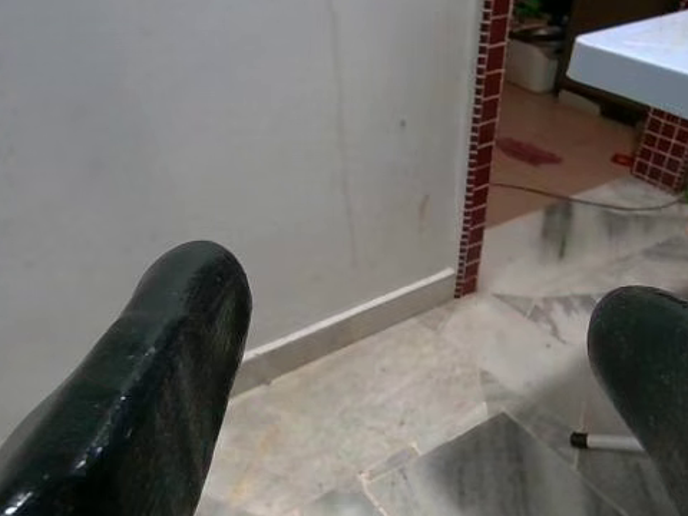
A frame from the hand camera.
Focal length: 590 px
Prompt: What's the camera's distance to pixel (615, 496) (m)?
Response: 0.945 m

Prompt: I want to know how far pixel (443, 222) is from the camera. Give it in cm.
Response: 124.5 cm

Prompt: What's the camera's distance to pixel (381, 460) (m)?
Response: 1.022 m

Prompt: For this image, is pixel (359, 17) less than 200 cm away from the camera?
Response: Yes

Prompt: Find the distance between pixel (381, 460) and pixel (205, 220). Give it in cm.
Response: 51.2 cm

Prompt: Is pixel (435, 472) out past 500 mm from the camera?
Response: Yes

